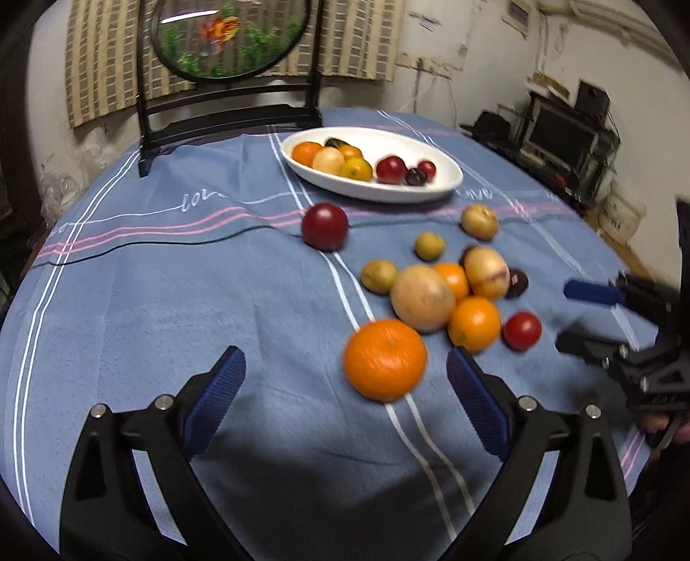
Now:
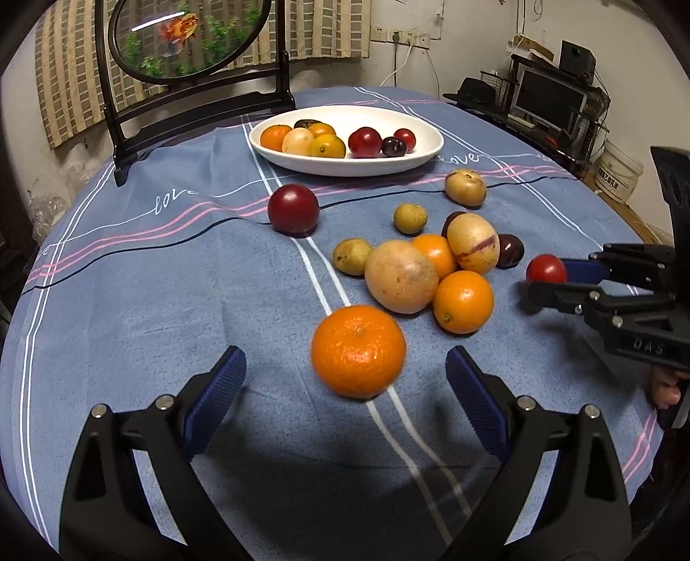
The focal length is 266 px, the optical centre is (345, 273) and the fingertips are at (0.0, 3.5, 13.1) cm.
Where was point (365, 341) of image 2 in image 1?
[397, 350]
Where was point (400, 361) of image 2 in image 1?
[422, 370]
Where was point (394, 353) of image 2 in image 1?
[419, 362]
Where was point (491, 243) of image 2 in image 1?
[503, 274]
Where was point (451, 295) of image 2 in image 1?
[465, 317]
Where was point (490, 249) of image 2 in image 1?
[501, 280]
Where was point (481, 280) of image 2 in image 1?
[491, 307]
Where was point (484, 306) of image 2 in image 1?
[492, 329]
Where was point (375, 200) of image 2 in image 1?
[397, 226]
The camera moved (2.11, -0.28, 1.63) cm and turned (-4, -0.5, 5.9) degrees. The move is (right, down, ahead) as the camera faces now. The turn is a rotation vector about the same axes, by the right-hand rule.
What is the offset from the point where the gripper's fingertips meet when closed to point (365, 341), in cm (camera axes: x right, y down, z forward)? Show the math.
Same point in image 1: (397, 350)
Lens distortion: small
Without the rotation = (397, 350) rotated by (4, 0.5, -5.9) degrees = (405, 325)
Disparity in x = 405 - 365 = 40 px
Pixels from centre = 405 - 345 = 60 px
Depth = (focal length * move right - pixels from centre * move ahead) / disparity = (266 * 2.11 - 60 * 1.63) / 40 = (561.26 - 97.8) / 40 = 463.46 / 40 = 11.6 cm
Right of the camera = (x - centre x) * depth / focal length = (365 - 345) * 11.6 / 266 = 0.9 cm
Down from the camera = (y - centre y) * depth / focal length = (341 - 273) * 11.6 / 266 = 3.0 cm
From the fingertips = (right, down, depth) - fingertips = (0.9, 3.0, 11.6) - (0.0, 3.5, 13.1) = (0.9, -0.5, -1.5) cm
If I closed now, would that point be between the fingertips? yes
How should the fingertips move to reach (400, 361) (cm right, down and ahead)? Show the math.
Same point in image 1: (422, 370)
Lens distortion: too large to triangulate
Estimated depth ~ 11.3 cm
Right of the camera ~ 2.5 cm
Down from the camera ~ 3.9 cm
From the fingertips = (right, down, depth) - fingertips = (2.5, 3.9, 11.3) - (0.0, 3.5, 13.1) = (2.5, 0.4, -1.8) cm
If I closed now, would that point be between the fingertips? maybe
